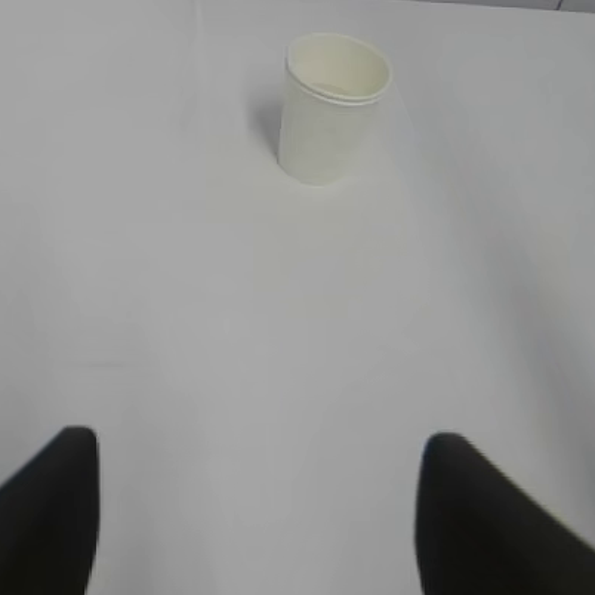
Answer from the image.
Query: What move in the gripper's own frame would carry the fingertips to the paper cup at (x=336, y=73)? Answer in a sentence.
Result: I'd say 53 mm to the right, 19 mm up and 424 mm forward.
